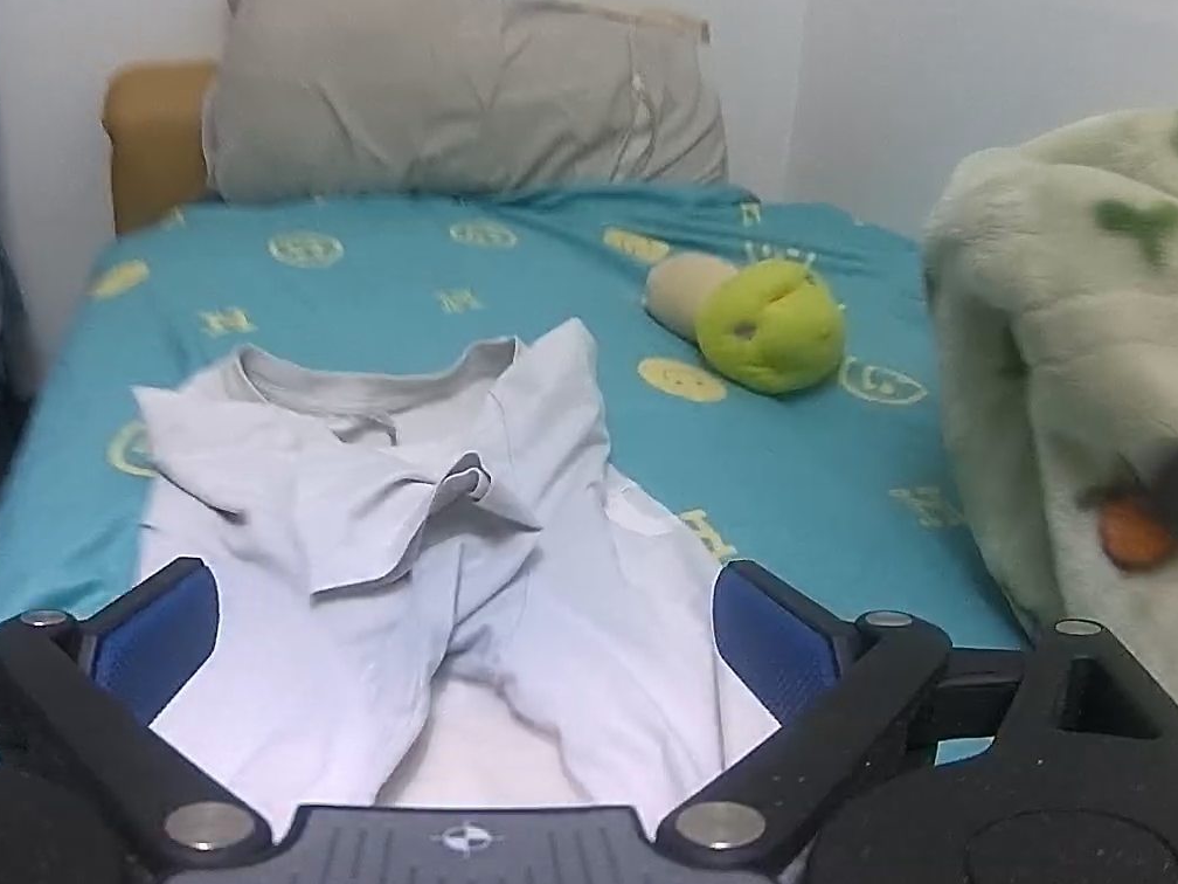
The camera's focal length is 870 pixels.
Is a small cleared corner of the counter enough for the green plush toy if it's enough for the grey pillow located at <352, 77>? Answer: Yes.
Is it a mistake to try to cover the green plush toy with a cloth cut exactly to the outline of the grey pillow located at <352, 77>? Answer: No.
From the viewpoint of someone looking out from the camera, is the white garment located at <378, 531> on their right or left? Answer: Left.
